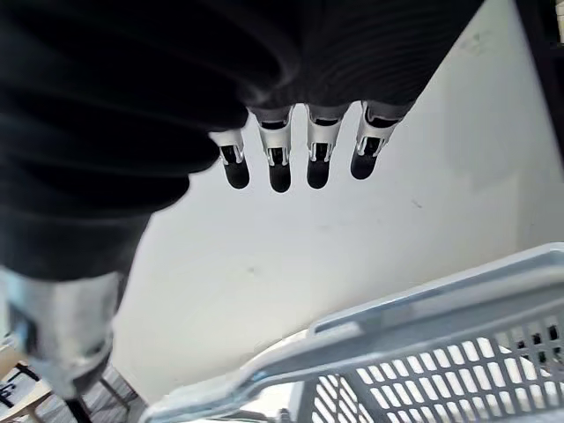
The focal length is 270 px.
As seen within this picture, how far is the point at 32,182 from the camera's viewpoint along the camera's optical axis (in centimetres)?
5.5

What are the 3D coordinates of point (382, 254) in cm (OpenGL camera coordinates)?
(22.5, -6.8, -56.1)

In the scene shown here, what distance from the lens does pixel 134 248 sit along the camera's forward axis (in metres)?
0.08

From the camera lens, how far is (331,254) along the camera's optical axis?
58.4 cm

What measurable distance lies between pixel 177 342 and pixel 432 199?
0.73m

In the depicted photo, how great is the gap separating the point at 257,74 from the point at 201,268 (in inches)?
25.07

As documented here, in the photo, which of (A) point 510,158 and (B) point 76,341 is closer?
(B) point 76,341

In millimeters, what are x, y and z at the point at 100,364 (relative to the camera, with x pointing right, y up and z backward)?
(-74, -60, -111)

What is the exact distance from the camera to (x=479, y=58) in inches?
16.55

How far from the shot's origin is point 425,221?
52.2 cm

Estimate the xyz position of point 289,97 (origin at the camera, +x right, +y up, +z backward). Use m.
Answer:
(0.004, 0.034, -0.072)

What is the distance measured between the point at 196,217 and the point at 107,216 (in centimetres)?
55.7

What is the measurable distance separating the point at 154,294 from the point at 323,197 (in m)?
0.51

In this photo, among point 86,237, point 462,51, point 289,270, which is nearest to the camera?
point 86,237

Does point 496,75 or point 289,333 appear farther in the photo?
point 289,333

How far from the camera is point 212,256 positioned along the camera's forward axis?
63.6cm

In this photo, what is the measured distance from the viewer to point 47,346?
0.09m

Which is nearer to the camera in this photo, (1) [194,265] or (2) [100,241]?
(2) [100,241]

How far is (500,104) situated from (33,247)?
606mm

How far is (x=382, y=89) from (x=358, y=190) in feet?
1.55

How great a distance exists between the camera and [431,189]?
0.50 m

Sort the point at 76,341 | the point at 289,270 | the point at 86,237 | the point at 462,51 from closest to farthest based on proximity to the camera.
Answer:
the point at 86,237 → the point at 76,341 → the point at 462,51 → the point at 289,270

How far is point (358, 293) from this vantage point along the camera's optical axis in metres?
0.60
